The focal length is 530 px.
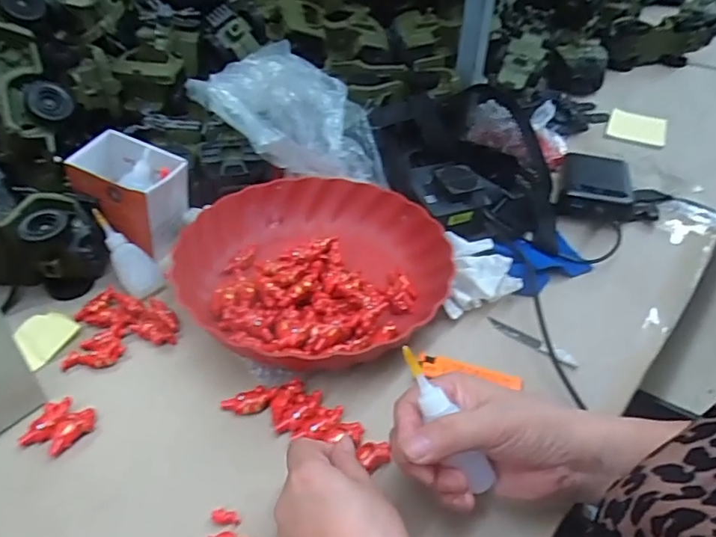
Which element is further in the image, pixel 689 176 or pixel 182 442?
pixel 689 176

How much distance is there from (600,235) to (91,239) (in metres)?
0.532

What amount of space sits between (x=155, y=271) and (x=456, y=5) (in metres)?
0.719

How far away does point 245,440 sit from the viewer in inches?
15.32

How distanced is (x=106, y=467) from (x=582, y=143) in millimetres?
756

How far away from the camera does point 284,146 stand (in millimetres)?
561

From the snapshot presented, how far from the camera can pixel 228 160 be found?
22.76 inches

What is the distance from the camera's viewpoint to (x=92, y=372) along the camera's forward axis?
424mm

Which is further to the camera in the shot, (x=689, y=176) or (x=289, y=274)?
(x=689, y=176)

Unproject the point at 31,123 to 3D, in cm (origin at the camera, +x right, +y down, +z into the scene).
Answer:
(-33.4, -14.8, 51.7)

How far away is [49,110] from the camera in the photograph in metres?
0.523

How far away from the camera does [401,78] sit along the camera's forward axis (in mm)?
780

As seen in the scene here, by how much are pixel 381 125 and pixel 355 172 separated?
0.075 meters

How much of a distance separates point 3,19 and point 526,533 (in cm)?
66.5

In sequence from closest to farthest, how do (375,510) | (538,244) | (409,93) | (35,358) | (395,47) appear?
(375,510) < (35,358) < (538,244) < (409,93) < (395,47)

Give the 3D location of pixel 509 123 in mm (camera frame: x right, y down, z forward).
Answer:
(211, -204, 772)

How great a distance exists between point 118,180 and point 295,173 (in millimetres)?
189

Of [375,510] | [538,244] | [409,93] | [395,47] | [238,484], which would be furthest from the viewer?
[395,47]

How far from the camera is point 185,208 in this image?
21.44 inches

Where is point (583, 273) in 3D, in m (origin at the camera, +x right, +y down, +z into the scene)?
(0.225, 0.005, 0.557)

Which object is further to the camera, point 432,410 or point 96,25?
point 96,25

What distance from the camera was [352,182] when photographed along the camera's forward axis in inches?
22.47

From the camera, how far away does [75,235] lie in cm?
47.5
